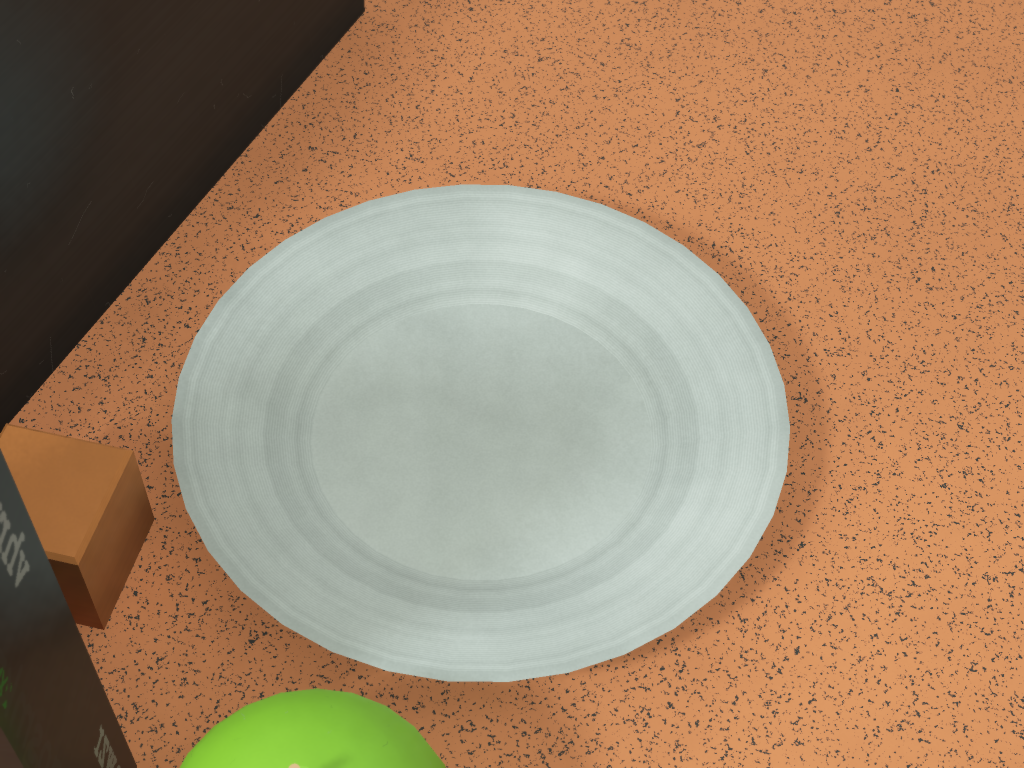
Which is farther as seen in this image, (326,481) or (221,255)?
(221,255)

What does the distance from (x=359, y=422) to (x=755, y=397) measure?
0.399 feet

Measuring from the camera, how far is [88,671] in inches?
13.81

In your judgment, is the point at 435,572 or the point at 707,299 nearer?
the point at 435,572

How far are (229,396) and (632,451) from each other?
12.4 centimetres

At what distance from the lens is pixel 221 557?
0.418 m

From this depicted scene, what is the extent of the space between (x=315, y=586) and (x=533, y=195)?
0.160 metres

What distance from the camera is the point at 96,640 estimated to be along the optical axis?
423 mm

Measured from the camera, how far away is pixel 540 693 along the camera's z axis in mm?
416

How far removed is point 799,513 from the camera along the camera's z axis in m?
0.454

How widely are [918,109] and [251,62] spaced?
246 millimetres

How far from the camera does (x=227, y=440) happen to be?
448 mm

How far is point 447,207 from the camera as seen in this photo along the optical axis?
1.656ft

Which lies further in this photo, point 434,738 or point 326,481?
point 326,481

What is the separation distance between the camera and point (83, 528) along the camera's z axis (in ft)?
1.316

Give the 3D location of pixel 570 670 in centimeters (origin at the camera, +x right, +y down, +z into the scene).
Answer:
(1.5, 7.6, 39.9)

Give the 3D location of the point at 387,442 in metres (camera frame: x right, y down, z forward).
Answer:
(-0.038, 0.018, 0.462)

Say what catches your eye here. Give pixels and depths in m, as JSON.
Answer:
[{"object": "block", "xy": [81, 513], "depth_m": 0.404}]
